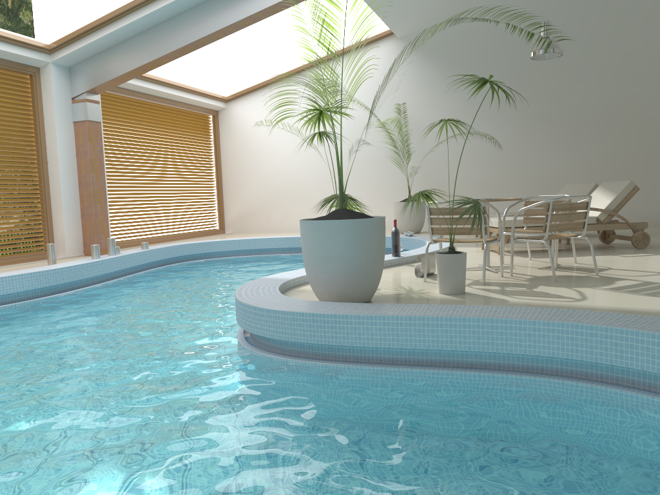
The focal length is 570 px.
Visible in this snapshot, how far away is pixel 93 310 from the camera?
5913mm

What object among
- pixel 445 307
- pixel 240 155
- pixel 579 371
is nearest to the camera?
pixel 579 371

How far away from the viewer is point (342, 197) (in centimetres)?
437

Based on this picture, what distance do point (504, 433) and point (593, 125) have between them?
10.2 metres

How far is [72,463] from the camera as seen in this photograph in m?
2.40

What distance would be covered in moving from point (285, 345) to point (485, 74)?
9.58 metres

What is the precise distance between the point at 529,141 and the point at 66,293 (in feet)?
29.6

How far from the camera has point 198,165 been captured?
13.5m

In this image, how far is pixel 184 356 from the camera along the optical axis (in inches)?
157

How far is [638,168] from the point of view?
433 inches

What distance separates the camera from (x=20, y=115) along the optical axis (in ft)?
29.2

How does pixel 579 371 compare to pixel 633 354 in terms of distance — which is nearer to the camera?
pixel 633 354

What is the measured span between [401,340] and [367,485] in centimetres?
143

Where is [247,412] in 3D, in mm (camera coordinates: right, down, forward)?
(-420, 834, 2896)

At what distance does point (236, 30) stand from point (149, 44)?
1.38m

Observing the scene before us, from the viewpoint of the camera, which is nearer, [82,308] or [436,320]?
[436,320]

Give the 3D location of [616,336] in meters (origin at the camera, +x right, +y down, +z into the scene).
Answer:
(1.49, 0.46, 2.97)

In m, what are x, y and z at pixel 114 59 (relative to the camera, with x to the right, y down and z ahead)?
(-3.36, -2.93, 8.90)

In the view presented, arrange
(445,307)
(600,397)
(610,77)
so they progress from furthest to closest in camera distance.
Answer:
(610,77), (445,307), (600,397)

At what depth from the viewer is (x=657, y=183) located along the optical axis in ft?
35.8

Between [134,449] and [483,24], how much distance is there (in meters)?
11.4

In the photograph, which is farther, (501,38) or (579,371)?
(501,38)

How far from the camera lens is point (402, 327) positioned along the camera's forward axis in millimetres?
3471
